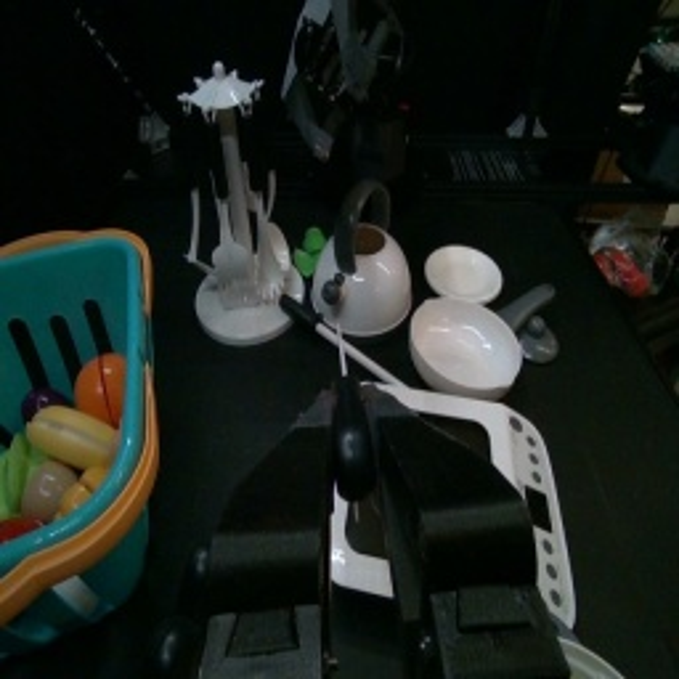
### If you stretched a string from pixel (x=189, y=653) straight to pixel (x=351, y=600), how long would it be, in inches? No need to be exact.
roughly 7 inches

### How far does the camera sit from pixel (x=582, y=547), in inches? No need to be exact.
13 inches.

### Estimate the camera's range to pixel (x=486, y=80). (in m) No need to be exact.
It's about 0.77 meters away.

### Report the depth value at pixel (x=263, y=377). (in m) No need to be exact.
I'd estimate 0.44 meters.

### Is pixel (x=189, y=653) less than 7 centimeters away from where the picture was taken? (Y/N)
N

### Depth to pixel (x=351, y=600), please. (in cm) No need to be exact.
Depth: 30 centimeters.

